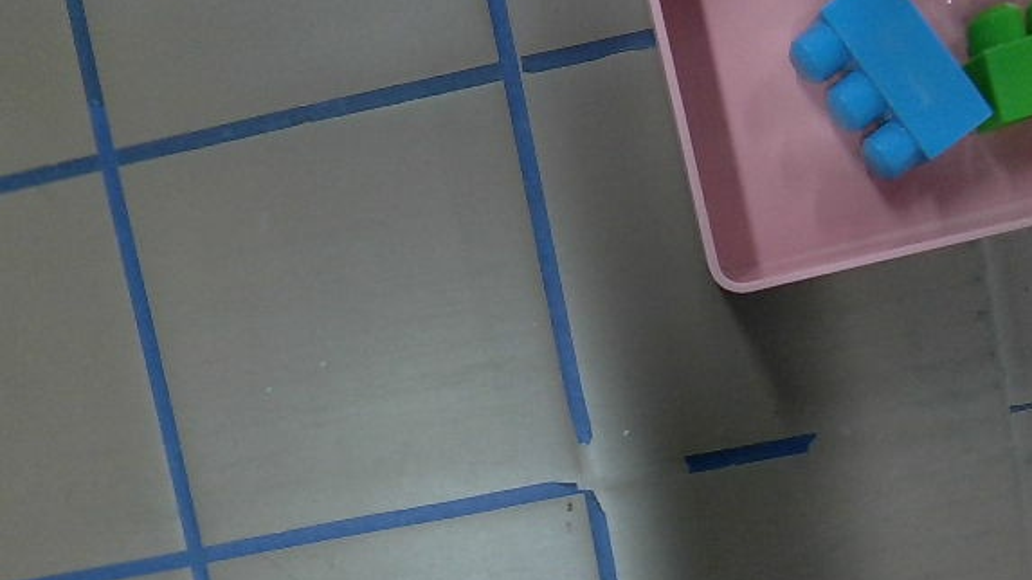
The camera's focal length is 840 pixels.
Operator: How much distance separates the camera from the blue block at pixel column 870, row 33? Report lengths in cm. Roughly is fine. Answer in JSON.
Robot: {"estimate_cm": 42}
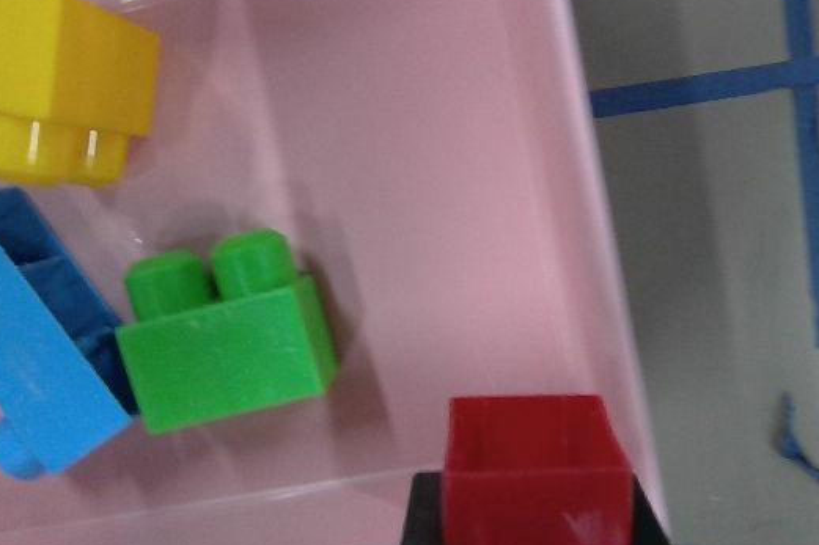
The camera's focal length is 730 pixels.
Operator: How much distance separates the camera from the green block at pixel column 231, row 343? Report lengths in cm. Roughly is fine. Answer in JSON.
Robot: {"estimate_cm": 25}
